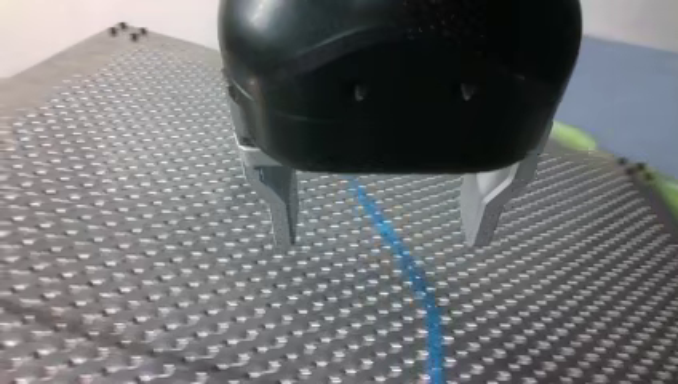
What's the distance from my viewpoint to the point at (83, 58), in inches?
24.0in
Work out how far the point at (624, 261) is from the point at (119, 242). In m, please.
0.487m
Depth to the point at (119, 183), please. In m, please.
0.427m
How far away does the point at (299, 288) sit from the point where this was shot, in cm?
37.3cm
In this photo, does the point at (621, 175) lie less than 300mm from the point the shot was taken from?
no
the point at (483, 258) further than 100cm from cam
no
